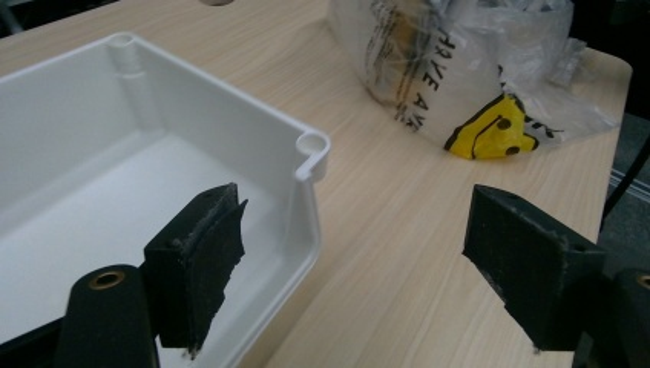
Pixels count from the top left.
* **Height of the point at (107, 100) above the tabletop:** 39 millimetres
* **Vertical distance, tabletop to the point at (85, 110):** 39 millimetres
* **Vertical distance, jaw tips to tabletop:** 116 millimetres
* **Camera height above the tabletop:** 205 millimetres
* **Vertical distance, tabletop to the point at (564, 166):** 0 millimetres
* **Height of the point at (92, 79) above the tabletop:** 57 millimetres
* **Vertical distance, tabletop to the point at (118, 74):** 54 millimetres
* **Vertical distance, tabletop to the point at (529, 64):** 23 millimetres
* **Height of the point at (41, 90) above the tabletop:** 64 millimetres
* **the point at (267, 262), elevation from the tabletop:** 0 millimetres
